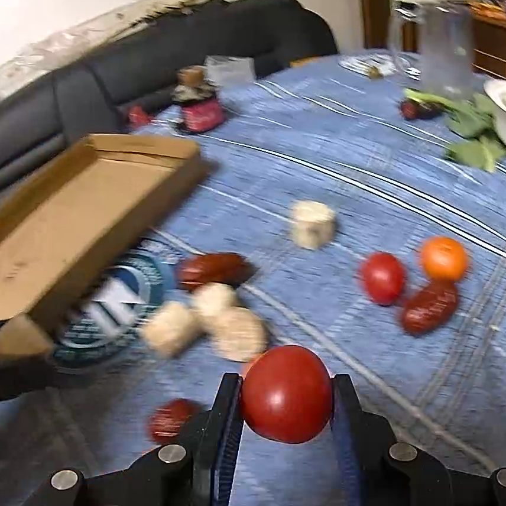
- which way does the tray at x=56, y=233 need to move to get to the red tomato at x=286, y=401? left or right?
= right
- Is the red tomato at x=286, y=401 less than 0.07 m wide? Write 1 for yes and 0 for no.
= 1
- Using the red tomato at x=286, y=401 as the origin, is the tray at x=56, y=233 up or down along the image's vertical axis?
= up
- To reach the red tomato at x=286, y=401, which is stationary, would the tray at x=56, y=233 move closer to the camera or farther from the camera?
= closer
